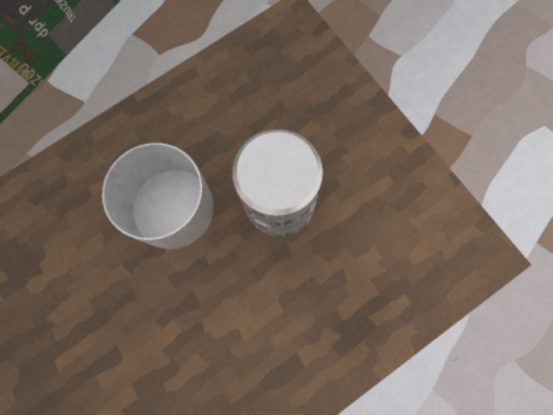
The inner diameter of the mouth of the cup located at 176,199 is 3.4 inches.
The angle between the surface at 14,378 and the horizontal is 0 deg.
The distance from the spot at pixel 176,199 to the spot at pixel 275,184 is 6.1 inches.
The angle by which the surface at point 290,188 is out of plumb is 90 deg.
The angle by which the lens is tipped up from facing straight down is 13 deg.
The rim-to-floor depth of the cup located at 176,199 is 2.8 inches.
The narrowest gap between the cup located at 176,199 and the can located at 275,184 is 1.3 inches.
